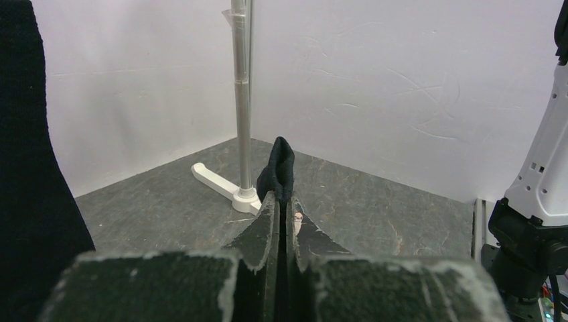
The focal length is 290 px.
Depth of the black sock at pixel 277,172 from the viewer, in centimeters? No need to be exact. About 16 cm.
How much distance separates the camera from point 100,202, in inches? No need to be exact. About 23 in.
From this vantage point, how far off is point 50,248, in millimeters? About 200 mm.
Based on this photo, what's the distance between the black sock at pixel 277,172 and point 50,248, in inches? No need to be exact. About 7 in.
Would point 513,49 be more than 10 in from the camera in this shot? Yes.
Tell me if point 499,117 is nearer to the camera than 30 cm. No.
